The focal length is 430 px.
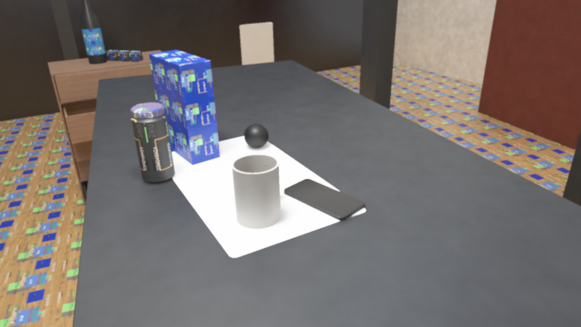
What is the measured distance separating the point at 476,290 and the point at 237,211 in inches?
14.53

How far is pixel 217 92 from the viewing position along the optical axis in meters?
1.447

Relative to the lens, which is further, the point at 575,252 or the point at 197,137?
the point at 197,137

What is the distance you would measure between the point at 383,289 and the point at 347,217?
6.84 inches

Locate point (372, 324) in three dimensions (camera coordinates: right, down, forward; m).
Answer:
(0.096, 0.189, 0.506)

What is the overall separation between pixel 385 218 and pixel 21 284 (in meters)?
1.416

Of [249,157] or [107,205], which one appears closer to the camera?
[249,157]

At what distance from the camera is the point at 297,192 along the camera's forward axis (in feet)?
2.572

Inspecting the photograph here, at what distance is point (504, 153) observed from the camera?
2.450 metres

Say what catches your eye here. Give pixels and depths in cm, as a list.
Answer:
- ball [256,135]: 96.2 cm
- box [187,104]: 86.6 cm
- jar [152,142]: 80.6 cm
- phone [325,198]: 76.0 cm

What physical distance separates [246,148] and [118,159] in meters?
0.284

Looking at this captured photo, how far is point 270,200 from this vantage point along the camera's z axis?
26.77 inches

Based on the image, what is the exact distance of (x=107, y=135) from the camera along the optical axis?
43.16 inches

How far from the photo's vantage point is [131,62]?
6.357 feet

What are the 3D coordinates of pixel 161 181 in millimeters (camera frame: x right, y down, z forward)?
(-252, 35, 843)

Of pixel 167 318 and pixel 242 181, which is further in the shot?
pixel 242 181

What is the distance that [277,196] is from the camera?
27.17 inches

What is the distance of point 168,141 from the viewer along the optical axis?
2.729 feet
